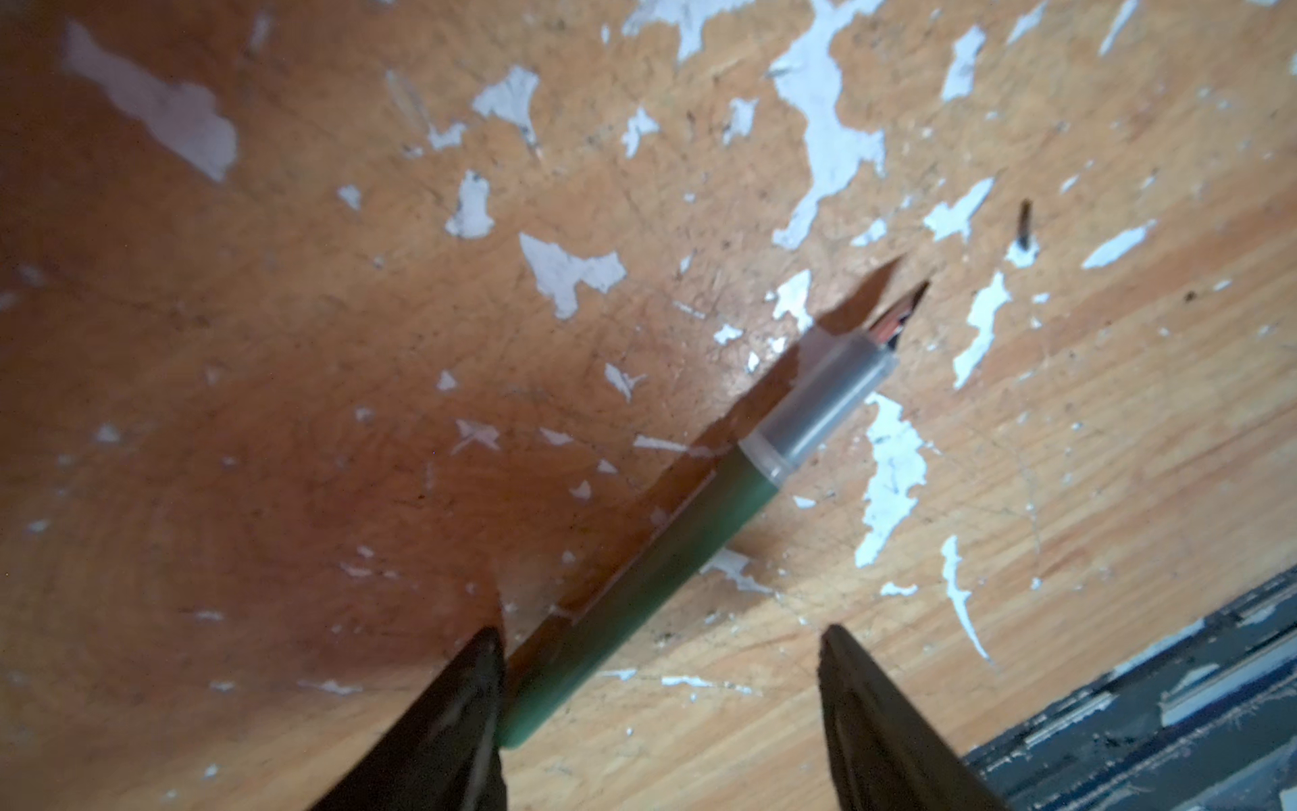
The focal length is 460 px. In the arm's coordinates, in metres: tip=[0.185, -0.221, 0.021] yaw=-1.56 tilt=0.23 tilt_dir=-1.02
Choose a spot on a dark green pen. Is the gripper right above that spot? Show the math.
Dark green pen: pixel (673, 542)
Spot straight below the gripper: (645, 610)
Error right in the image ~ 0.005 m
Error up in the image ~ 0.022 m
Image right, in the arm's axes = (cos(yaw), sin(yaw)) = (cos(-1.56), sin(-1.56)) = (0.011, -1.000)
Image up, in the arm's axes = (-sin(yaw), cos(yaw)) = (1.000, 0.011)
Move = error right * image right + error up * image up = 0.005 * (0.011, -1.000) + 0.022 * (1.000, 0.011) = (0.022, -0.005) m
Target = tip + move = (0.185, -0.221) + (0.022, -0.005) = (0.207, -0.226) m
Distance to move = sqrt(0.022**2 + (-0.005)**2) = 0.023 m
Lined up (within 0.02 m)? 0.023 >= 0.02, so no
